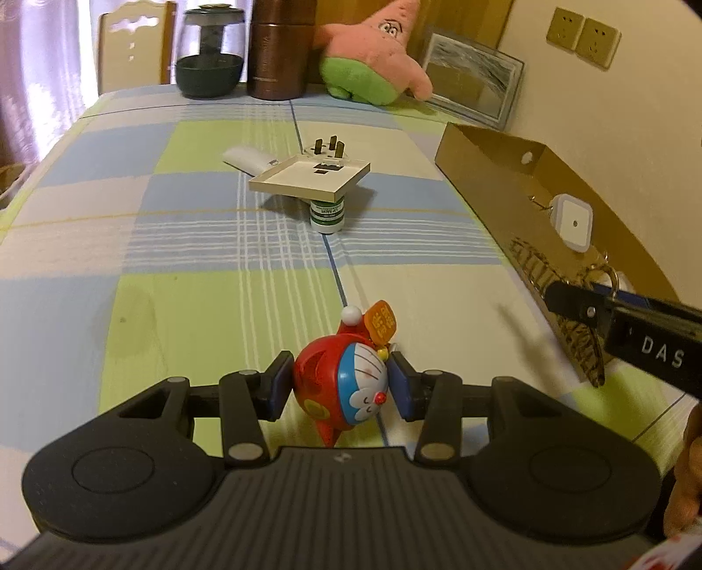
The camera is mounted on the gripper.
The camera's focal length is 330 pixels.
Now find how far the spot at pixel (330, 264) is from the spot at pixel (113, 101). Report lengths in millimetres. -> Approx. 551 millimetres
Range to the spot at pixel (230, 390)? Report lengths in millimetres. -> Approx. 89 millimetres
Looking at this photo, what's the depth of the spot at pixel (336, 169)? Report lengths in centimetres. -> Approx. 31.9 centimetres
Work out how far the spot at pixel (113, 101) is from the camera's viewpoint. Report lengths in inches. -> Approx. 17.1 inches
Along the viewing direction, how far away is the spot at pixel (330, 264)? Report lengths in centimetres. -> Approx. 27.0 centimetres
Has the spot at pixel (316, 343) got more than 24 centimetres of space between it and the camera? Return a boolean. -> False
